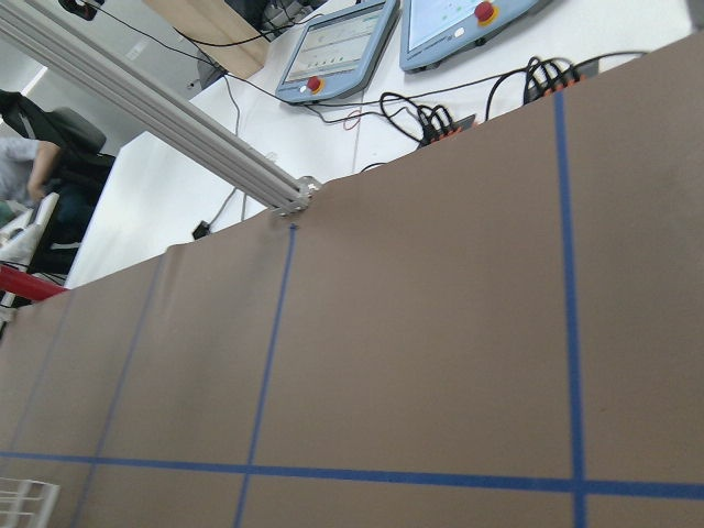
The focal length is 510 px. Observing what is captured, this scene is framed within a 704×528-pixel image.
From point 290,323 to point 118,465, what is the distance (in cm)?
35.2

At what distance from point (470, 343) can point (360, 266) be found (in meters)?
0.181

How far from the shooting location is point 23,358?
1.055 metres

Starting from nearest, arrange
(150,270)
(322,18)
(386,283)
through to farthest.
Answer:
(386,283) < (150,270) < (322,18)

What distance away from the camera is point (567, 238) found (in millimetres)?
434

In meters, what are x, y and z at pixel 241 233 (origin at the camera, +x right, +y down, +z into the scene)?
(-0.171, -0.044, 0.783)

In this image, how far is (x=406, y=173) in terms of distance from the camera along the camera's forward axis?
61.3 cm

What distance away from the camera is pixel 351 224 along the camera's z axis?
639 millimetres

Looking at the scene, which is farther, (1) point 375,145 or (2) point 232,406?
(1) point 375,145

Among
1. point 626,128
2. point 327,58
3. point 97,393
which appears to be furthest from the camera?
point 327,58

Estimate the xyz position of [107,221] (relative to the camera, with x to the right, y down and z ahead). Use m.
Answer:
(-0.822, -0.136, 1.702)

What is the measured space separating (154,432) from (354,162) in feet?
1.964

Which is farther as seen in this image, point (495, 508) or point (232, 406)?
point (232, 406)

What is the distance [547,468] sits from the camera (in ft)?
1.227

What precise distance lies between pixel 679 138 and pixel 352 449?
39.9 cm

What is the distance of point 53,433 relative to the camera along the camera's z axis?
2.836 feet

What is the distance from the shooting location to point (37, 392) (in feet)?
3.145

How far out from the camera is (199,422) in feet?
2.182

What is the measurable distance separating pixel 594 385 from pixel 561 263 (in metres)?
0.105

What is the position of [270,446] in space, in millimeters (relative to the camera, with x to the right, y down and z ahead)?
(-93, 208, 574)

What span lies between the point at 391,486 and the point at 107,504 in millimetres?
478

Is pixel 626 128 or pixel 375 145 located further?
pixel 375 145

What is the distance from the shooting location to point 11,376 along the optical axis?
1.052m
